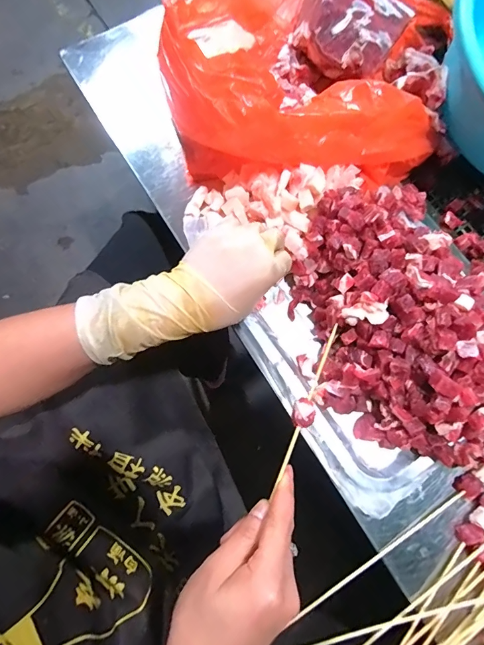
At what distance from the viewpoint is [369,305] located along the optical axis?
307 millimetres

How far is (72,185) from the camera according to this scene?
39.47 inches

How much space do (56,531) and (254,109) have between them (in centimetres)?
39.3

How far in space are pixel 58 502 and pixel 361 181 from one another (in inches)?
16.86

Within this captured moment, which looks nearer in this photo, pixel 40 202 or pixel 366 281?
pixel 366 281

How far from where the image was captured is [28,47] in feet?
3.65

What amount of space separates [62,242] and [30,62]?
24.29 inches

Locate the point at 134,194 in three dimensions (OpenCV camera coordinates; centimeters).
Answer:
(-28.5, -34.3, 99.8)

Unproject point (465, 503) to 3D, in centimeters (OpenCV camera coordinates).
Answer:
(19.7, 15.9, 33.3)

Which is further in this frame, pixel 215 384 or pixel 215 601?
pixel 215 384

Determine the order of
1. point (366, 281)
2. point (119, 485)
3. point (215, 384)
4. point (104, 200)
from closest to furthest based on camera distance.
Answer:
point (366, 281) → point (119, 485) → point (215, 384) → point (104, 200)

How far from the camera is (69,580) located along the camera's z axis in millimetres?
327

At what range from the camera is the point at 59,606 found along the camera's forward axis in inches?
12.11

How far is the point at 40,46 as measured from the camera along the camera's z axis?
112.2 centimetres

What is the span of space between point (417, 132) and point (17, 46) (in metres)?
1.28

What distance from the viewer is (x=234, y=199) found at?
0.38 m

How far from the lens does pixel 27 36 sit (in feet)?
3.61

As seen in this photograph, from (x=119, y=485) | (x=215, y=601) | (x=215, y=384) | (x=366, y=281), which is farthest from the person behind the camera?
(x=215, y=384)

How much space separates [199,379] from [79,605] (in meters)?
0.48

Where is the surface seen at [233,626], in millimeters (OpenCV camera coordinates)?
(-5, 179, 230)

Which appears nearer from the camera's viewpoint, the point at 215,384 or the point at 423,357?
the point at 423,357

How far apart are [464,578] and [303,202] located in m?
0.35

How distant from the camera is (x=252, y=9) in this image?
1.393 feet
